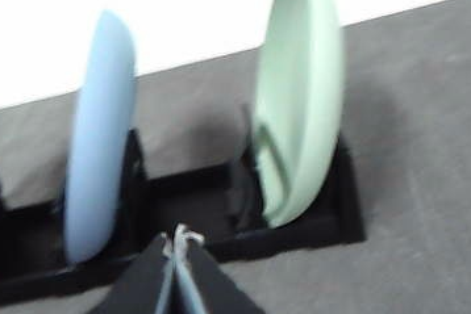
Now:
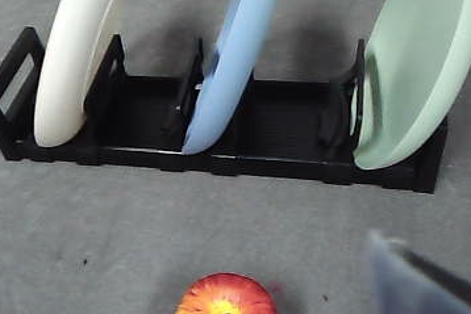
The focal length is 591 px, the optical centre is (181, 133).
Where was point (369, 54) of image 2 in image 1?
[259, 122]
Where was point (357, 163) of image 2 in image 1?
[273, 226]
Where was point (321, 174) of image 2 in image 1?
[239, 249]
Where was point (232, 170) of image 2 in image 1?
hidden
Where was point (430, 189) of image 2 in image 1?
[362, 237]
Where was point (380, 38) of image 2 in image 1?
[266, 103]
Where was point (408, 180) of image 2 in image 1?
[334, 229]
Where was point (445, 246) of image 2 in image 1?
[395, 291]
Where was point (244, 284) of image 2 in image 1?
out of view
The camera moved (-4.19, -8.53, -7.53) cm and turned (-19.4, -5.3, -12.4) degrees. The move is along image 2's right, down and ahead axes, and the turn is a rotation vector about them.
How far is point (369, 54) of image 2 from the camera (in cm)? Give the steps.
In image 1: (259, 122)
Lens distortion: small
Without the rotation = (259, 122) rotated by (19.4, 5.3, 12.4) degrees = (346, -63)
Disparity in y = -63 - 54 = -117 px
Pixels from centre = -63 - 133 = -196 px
Depth = (focal length * move down - pixels from centre * move ahead) / disparity = (591 * (-8.53) - (-196) * (-7.53)) / (-117) = (-5041.23 - 1475.88) / (-117) = -6517.11 / (-117) = 55.7 cm
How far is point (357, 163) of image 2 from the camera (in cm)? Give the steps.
In image 1: (273, 226)
Lens distortion: small
Without the rotation = (273, 226) rotated by (19.4, 5.3, 12.4) degrees = (329, 49)
Disparity in y = 49 - 163 = -114 px
Pixels from centre = 49 - 133 = -84 px
Depth = (focal length * move down - pixels from centre * move ahead) / disparity = (591 * (-8.53) - (-84) * (-7.53)) / (-114) = (-5041.23 - 632.52) / (-114) = -5673.75 / (-114) = 49.8 cm
